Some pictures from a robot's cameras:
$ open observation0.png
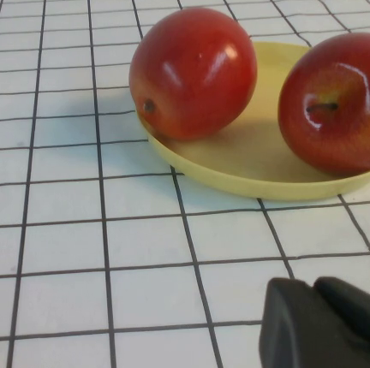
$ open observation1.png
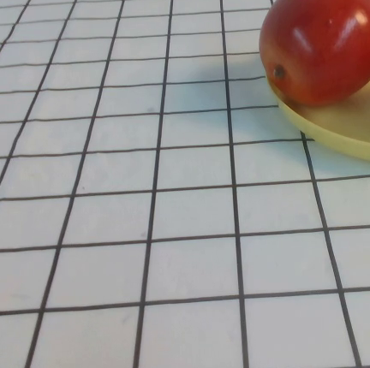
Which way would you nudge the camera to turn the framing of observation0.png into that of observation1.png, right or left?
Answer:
left
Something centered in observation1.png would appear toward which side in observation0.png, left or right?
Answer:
left
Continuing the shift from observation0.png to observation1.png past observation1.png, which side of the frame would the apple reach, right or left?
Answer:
right
